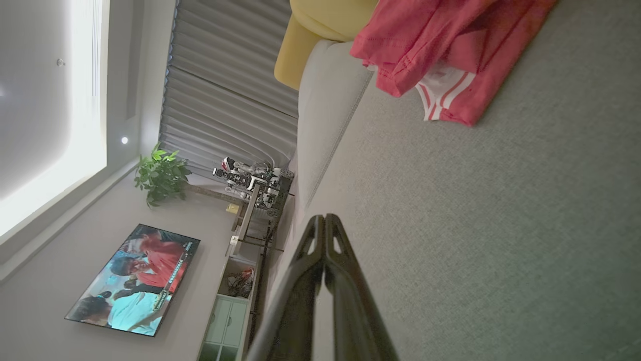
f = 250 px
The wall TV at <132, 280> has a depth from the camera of 2.46 m.
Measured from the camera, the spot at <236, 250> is 2.54 m away.
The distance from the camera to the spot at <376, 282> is 0.24 m.
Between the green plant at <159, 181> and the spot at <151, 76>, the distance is 1.54 m.
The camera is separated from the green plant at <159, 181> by 3.46 m.
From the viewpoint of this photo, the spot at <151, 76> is 3.52 m away.
